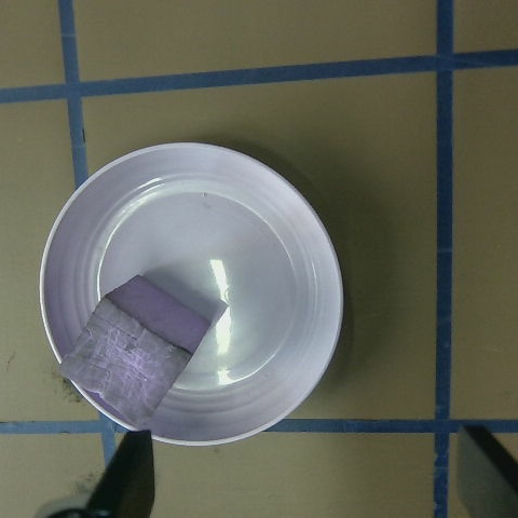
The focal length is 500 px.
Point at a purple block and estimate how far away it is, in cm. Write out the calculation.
Location: (163, 313)
Edges: (120, 286), (201, 340)
Span in the image = sqrt((201 - 120)^2 + (340 - 286)^2) = 97 px
Physical span: about 6.3 cm
Distance = focal length * physical span / span in the image = 500 * 6.3 / 97 = 32.5 cm
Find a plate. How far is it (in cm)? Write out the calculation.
Location: (199, 218)
Edges: (74, 193), (315, 383)
Span in the image = sqrt((315 - 74)^2 + (383 - 193)^2) = 307 px
Physical span: about 19.9 cm
Distance = focal length * physical span / span in the image = 500 * 19.9 / 307 = 32.4 cm
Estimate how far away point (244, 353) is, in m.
0.35
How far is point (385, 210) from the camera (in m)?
0.33
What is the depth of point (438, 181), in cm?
32.1
